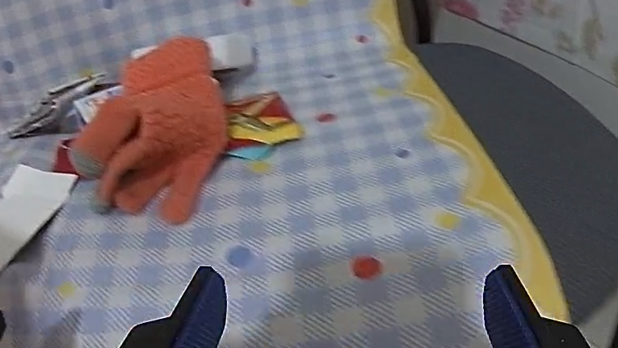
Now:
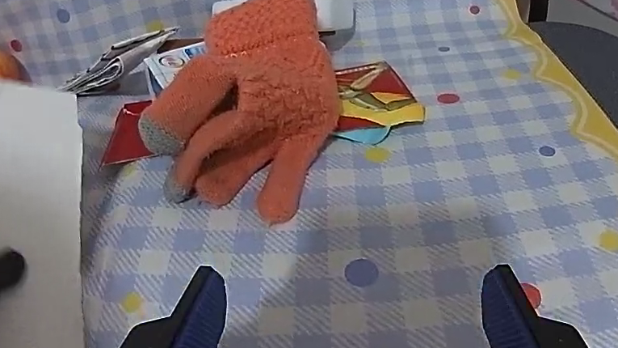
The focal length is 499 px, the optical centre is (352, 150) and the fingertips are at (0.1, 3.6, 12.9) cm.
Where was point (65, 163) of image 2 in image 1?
[15, 193]
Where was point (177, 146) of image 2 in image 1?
[99, 169]
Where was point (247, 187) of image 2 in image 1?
[156, 198]
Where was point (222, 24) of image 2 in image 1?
[133, 69]
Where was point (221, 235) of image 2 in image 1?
[135, 236]
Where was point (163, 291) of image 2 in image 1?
[92, 279]
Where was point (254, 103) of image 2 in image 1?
[153, 130]
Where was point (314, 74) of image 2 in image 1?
[205, 105]
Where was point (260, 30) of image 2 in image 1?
[162, 72]
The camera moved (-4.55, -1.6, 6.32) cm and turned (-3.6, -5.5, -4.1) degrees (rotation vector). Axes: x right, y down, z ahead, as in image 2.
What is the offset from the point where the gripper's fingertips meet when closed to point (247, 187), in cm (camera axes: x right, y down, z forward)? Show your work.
Match in image 1: (156, 198)
Lens distortion: too large to triangulate
Depth by eye ≈ 26.6 cm
Right of the camera = (x - centre x) · depth / focal length = (247 - 352) · 26.6 / 499 = -5.6 cm
Down from the camera = (y - centre y) · depth / focal length = (187 - 150) · 26.6 / 499 = 2.0 cm
Offset = (right, down, depth) - fingertips = (-5.6, 2.0, 26.6) - (0.1, 3.6, 12.9) = (-5.7, -1.6, 13.7) cm
Between the fingers? no
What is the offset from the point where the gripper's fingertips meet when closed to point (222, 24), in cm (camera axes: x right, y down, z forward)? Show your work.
Match in image 1: (133, 69)
Lens distortion: too large to triangulate
Depth by eye ≈ 30.0 cm
Right of the camera ≈ -8.2 cm
Down from the camera ≈ -7.9 cm
Offset = (right, down, depth) - fingertips = (-8.2, -7.9, 30.0) - (0.1, 3.6, 12.9) = (-8.3, -11.5, 17.1) cm
Between the fingers? no
